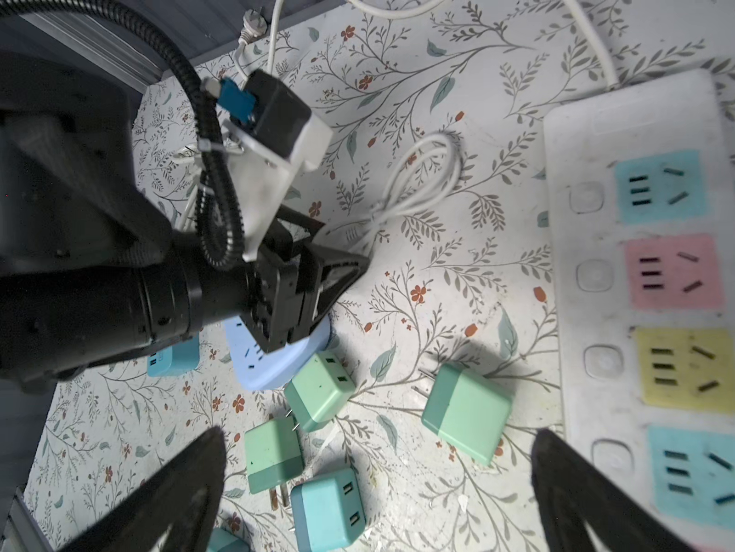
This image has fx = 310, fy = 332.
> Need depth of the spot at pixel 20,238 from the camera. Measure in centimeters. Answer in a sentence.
The camera depth at the spot at pixel 20,238 is 11.2 cm.
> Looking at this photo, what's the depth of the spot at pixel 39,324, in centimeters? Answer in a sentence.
Looking through the camera, the spot at pixel 39,324 is about 13.4 cm away.
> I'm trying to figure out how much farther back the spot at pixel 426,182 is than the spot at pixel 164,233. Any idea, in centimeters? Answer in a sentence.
The range offset of the spot at pixel 426,182 beyond the spot at pixel 164,233 is 10.8 cm.
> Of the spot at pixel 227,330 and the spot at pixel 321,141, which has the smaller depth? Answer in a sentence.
Looking at the spot at pixel 227,330 and the spot at pixel 321,141, the camera sits closer to the spot at pixel 321,141.
